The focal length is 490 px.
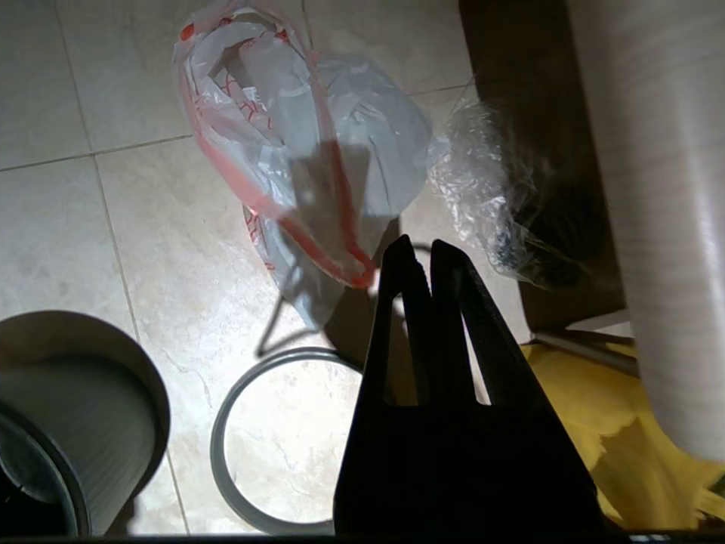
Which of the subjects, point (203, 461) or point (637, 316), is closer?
point (637, 316)

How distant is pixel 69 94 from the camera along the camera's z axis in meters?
0.632

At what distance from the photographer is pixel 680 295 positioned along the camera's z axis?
0.996 feet

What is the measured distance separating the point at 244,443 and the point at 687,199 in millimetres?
585

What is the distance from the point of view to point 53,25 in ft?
2.081

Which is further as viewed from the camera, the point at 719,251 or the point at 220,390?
the point at 220,390

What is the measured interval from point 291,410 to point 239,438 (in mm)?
77

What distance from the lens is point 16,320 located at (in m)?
0.630

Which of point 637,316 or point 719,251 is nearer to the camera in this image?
point 719,251

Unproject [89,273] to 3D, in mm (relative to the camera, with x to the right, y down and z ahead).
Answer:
(-347, 3, 637)

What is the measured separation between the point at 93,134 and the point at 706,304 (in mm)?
684

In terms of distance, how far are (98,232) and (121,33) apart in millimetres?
258

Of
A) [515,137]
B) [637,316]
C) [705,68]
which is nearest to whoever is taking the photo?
[705,68]

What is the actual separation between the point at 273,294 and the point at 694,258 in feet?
1.618

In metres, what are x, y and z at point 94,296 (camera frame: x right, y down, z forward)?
(-0.343, 0.032, 0.638)

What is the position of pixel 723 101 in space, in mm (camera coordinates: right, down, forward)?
(225, -106, 287)

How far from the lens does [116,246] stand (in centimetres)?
63.9

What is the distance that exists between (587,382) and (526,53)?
0.455 meters

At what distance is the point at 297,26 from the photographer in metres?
0.660

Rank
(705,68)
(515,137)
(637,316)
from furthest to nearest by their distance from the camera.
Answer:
1. (515,137)
2. (637,316)
3. (705,68)

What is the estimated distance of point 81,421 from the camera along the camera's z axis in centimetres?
45.4

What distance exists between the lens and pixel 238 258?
0.652m

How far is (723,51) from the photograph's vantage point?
0.286 metres
